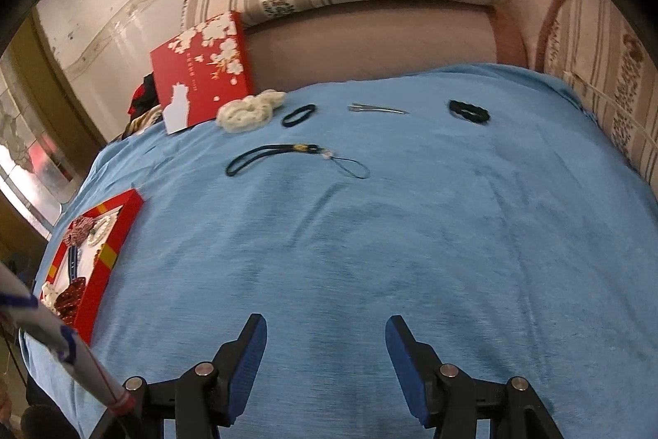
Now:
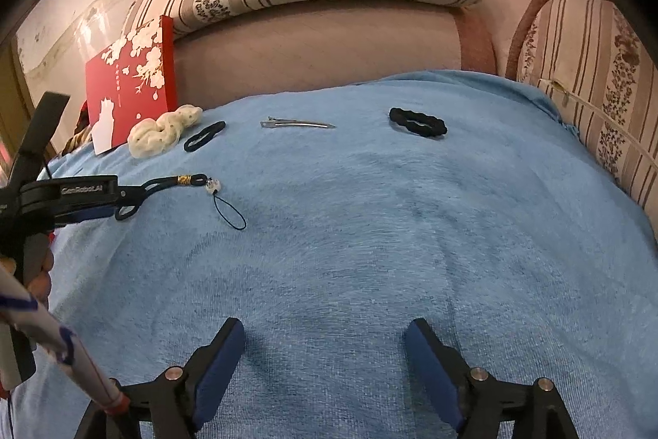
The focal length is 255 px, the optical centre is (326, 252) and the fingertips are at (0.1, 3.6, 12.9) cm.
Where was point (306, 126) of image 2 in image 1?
[386, 111]
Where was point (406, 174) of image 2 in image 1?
[467, 148]
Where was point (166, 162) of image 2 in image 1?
[267, 135]
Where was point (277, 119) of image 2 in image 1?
[360, 105]
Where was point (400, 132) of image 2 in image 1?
[458, 118]
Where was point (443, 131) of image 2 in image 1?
[487, 119]
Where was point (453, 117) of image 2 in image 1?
[495, 107]
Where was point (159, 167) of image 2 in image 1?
[262, 138]
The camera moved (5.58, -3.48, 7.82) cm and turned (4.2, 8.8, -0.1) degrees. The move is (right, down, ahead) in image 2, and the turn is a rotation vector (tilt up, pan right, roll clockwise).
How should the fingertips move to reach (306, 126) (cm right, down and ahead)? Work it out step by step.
Match in image 1: (386, 111)
Lens distortion: too large to triangulate
Estimated depth ≈ 25.0 cm
Right of the camera ≈ -2.1 cm
Down from the camera ≈ -13.6 cm
Offset = (right, down, depth) − fingertips = (-2.1, -13.6, 25.0) − (0.1, 3.6, 12.9) = (-2.2, -17.2, 12.1) cm
Would the fingertips close on that exact spot? no
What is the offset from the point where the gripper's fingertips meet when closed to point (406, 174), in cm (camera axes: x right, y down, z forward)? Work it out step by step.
Match in image 1: (467, 148)
Lens distortion: too large to triangulate
Estimated depth ≈ 17.2 cm
Right of the camera ≈ 5.8 cm
Down from the camera ≈ -5.7 cm
Offset = (right, down, depth) − fingertips = (5.8, -5.7, 17.2) − (0.1, 3.6, 12.9) = (5.7, -9.3, 4.3) cm
Would the fingertips close on that exact spot? no
